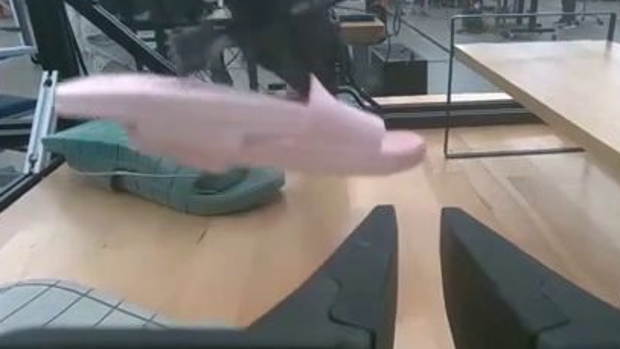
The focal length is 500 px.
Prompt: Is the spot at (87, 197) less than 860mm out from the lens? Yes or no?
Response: yes

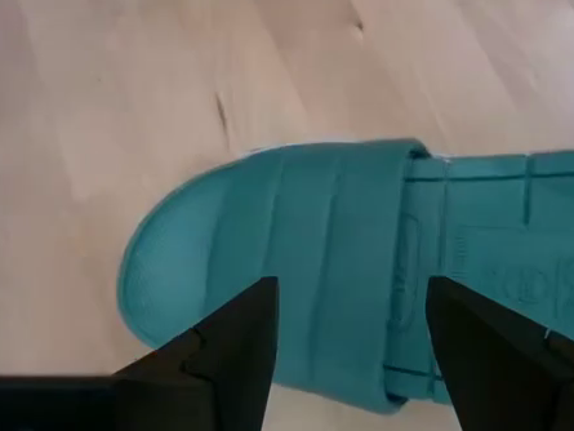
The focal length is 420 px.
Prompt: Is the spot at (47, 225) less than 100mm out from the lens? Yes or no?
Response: no

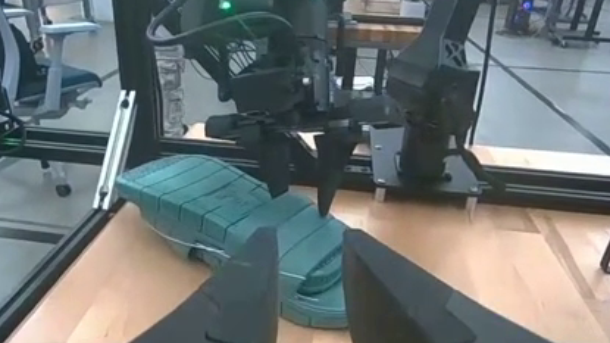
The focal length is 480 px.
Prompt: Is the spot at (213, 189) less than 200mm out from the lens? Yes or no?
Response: no

